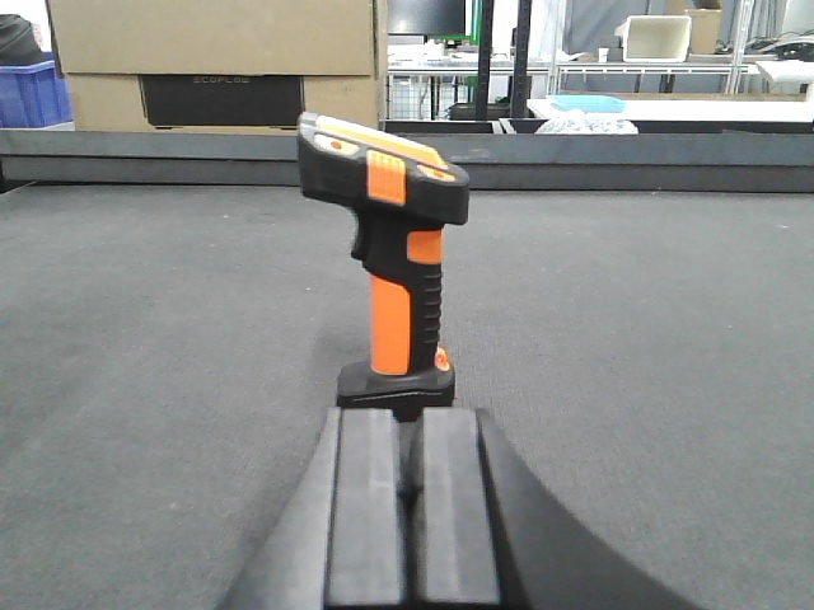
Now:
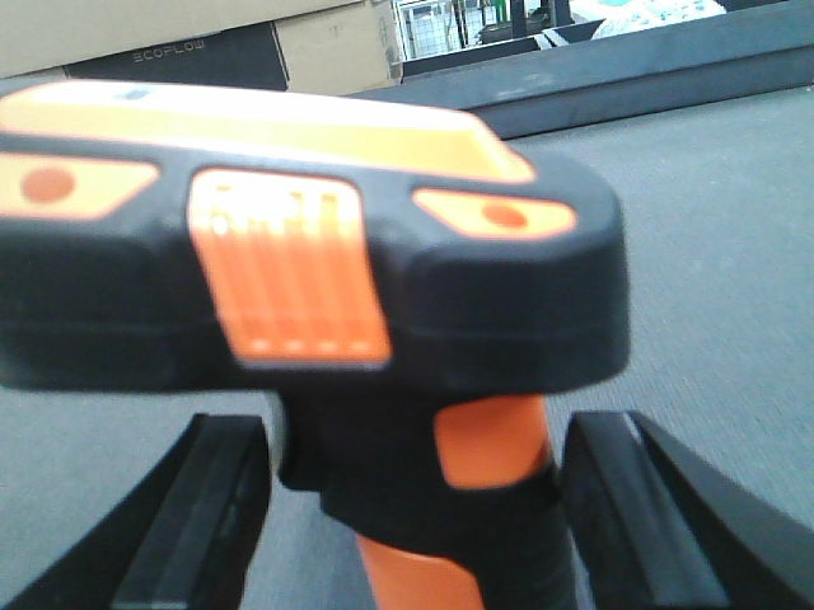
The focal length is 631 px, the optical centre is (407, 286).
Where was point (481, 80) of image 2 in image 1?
[442, 145]
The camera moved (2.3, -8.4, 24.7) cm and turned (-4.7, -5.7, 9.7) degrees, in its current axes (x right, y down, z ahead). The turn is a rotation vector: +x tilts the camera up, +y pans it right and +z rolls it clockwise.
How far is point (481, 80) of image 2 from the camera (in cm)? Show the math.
Match in image 1: (442, 145)
Lens distortion: small
With the camera's turn undone = (442, 145) rotated by (4.7, 5.7, -9.7) degrees = (477, 79)
Disparity in x = 477 - 481 = -4 px, too small to triangulate
Depth ≈ 63.9 cm
